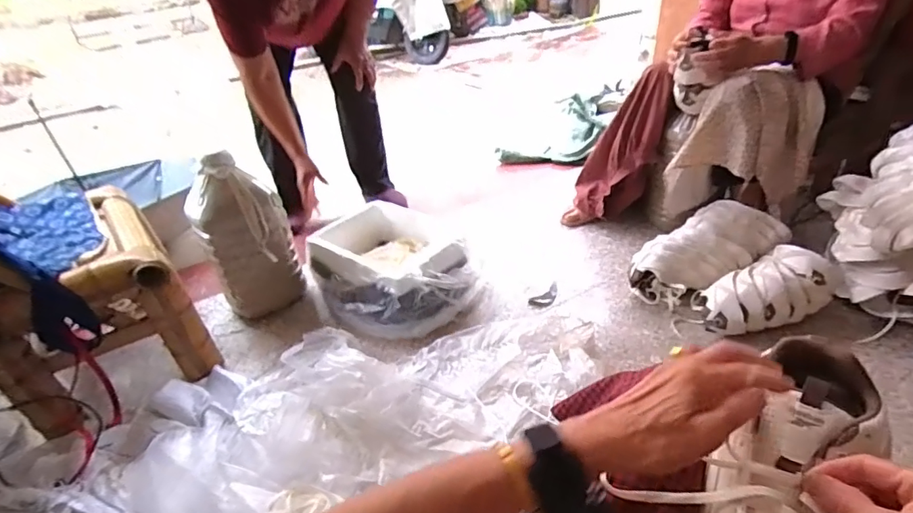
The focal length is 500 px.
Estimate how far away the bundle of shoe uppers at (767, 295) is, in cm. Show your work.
Edge pixels: (706, 329), (829, 260)
Real size: about 32.2 cm
Size in the image = sqrt((829 - 706)^2 + (329 - 260)^2) = 141 px
Depth = focal length * real size / size in the image = 500 * 32.2 / 141 = 114.2 cm
